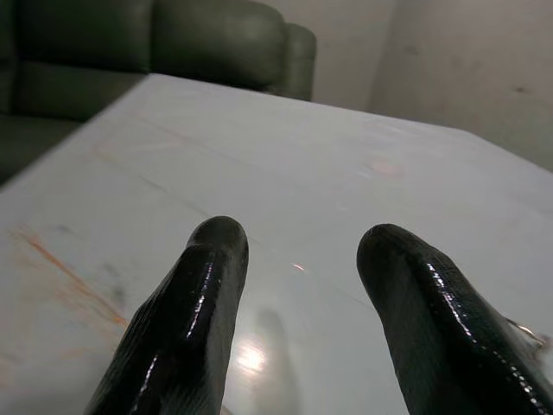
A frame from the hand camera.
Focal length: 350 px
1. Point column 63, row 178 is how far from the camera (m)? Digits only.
0.299
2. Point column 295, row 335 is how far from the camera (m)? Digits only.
0.192
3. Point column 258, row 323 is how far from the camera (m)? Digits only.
0.195
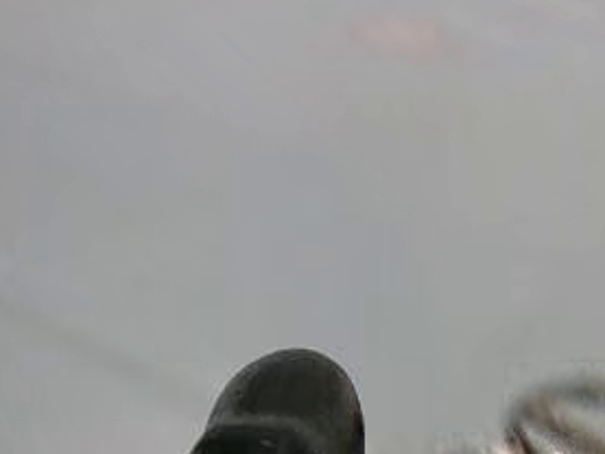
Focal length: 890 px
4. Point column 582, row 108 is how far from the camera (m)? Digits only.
0.386
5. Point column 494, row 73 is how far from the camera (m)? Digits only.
0.411
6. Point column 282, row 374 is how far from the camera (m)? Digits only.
0.095
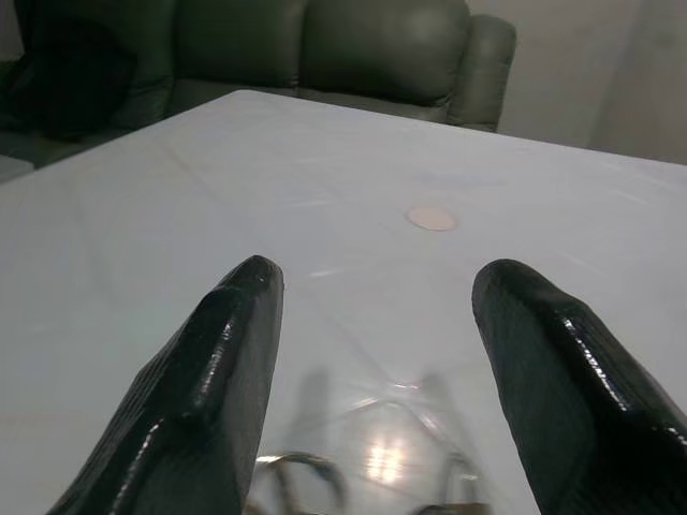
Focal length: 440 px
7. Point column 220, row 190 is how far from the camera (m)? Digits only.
0.411
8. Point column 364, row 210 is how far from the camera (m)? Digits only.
0.401
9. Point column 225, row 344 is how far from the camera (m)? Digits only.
0.064
